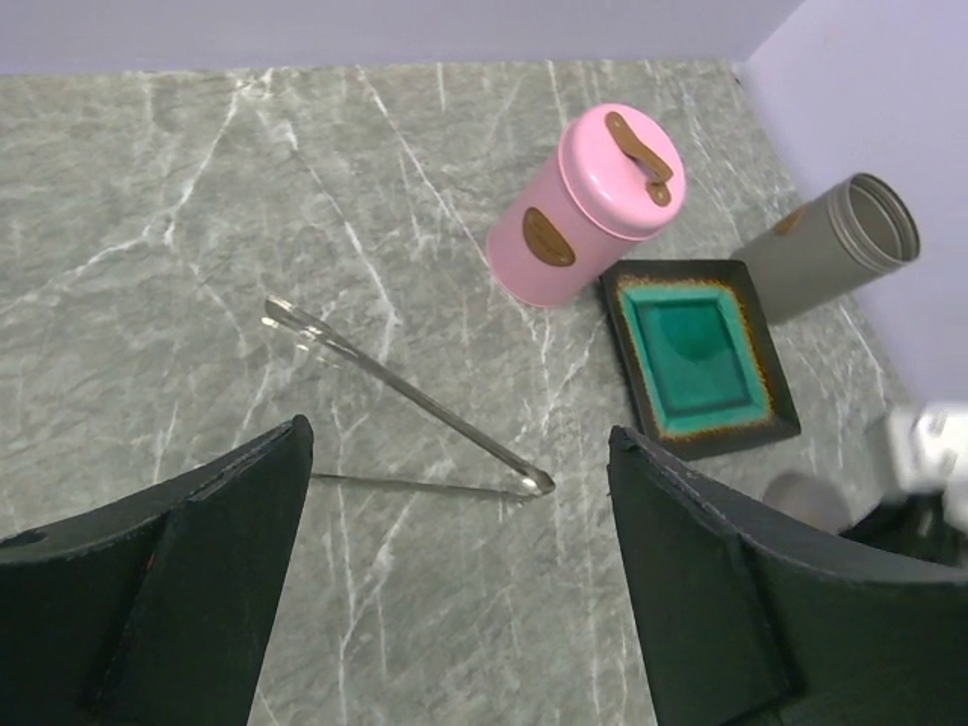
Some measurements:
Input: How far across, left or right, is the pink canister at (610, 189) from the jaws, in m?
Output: right: 0.095
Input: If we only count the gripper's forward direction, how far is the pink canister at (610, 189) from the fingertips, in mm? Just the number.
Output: 292
